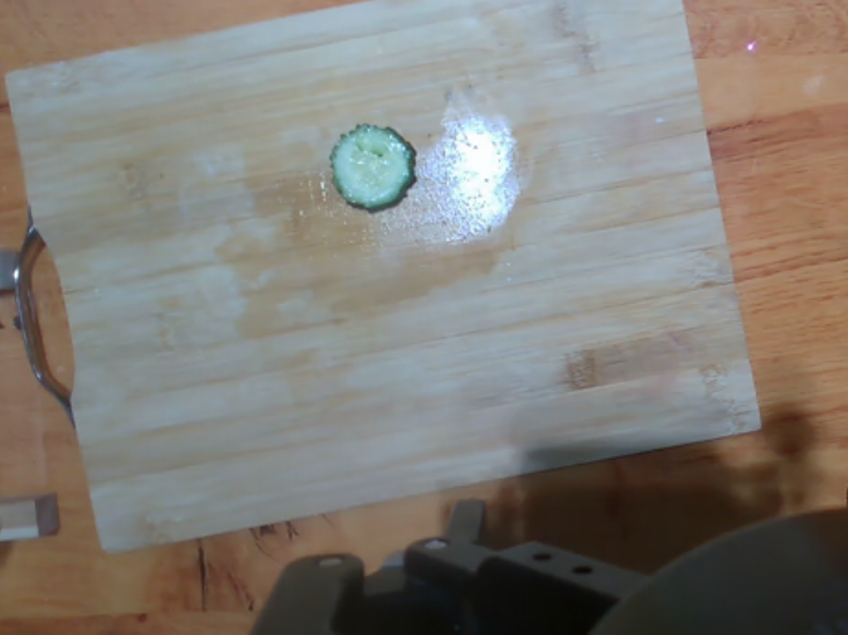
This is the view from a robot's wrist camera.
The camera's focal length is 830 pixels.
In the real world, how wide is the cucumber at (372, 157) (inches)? 1.6 inches or so.
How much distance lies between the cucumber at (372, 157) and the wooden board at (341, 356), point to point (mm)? approx 98 millimeters
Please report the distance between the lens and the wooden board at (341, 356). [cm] I'd estimate 41.1 centimeters.
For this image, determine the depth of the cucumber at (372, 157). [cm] That's 39.4 centimeters.
